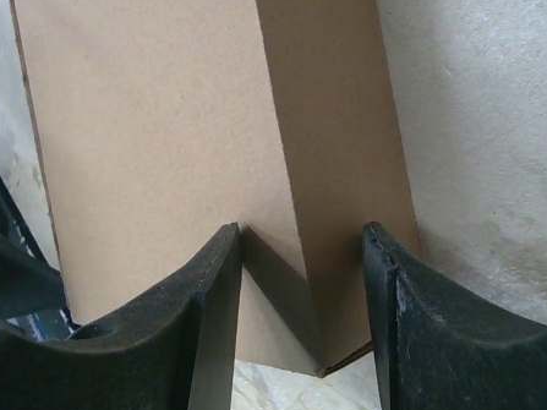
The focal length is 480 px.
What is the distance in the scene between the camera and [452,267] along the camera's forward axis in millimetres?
166

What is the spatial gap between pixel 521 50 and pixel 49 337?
0.495 meters

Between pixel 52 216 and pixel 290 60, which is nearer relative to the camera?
pixel 290 60

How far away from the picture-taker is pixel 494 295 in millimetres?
155

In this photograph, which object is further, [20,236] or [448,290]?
[20,236]

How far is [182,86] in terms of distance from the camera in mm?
157

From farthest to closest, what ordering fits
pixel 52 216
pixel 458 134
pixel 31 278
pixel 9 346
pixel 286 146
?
pixel 31 278, pixel 52 216, pixel 458 134, pixel 286 146, pixel 9 346

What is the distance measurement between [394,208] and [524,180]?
4.2 centimetres

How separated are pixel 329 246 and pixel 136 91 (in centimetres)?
9.5

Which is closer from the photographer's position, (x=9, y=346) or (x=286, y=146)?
(x=9, y=346)

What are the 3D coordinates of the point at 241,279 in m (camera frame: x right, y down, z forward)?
(-0.007, 0.017, 0.110)

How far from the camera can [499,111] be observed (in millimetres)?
144

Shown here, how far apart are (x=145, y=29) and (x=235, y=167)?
0.064 meters

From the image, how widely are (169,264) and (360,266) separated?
0.075 meters

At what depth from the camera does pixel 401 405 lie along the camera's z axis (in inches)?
3.35

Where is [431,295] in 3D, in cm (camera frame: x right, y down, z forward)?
(2.9, 1.7, 8.7)

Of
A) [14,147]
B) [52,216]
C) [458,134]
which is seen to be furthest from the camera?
[14,147]

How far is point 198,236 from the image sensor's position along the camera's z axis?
0.166 metres

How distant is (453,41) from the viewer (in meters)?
0.151

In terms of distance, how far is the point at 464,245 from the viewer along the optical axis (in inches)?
6.33

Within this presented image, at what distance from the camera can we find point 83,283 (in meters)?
0.246

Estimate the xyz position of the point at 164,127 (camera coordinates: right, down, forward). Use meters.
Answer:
(-0.037, -0.027, 0.169)

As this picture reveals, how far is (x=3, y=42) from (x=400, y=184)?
0.474m
